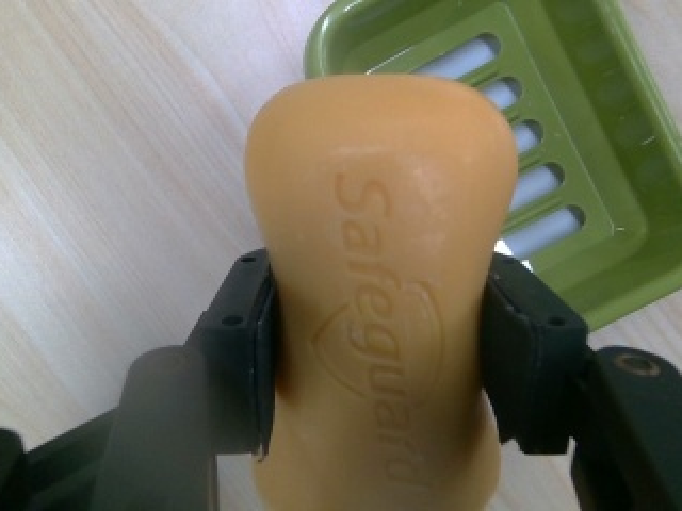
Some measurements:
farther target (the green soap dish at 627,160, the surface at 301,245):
the green soap dish at 627,160
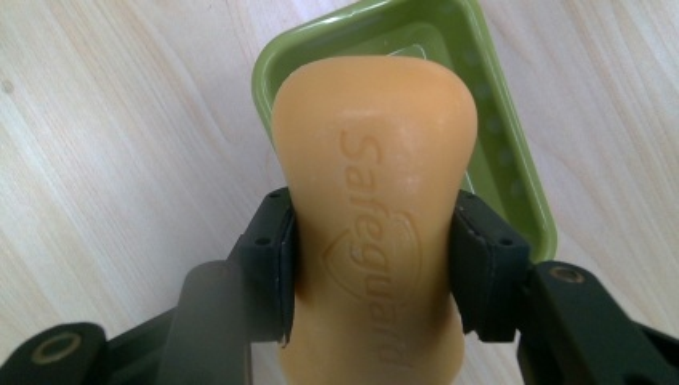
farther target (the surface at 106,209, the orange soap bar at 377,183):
the surface at 106,209
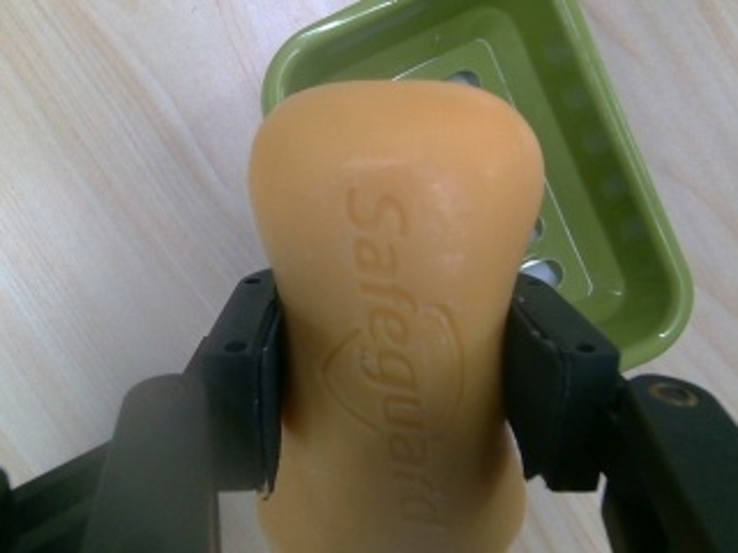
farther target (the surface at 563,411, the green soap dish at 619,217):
the green soap dish at 619,217
